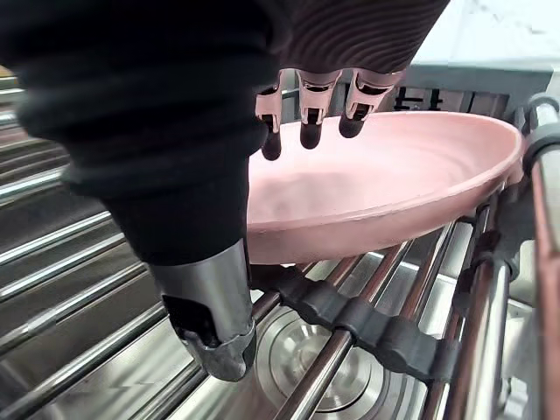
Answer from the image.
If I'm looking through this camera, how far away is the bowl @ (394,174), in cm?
20.6 centimetres

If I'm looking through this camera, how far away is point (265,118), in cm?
14.8 centimetres

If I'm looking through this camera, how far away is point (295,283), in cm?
13.0 centimetres

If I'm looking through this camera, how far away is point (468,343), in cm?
6.9 centimetres

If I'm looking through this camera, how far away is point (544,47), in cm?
27.8 centimetres

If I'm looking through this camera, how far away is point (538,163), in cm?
8.5 centimetres

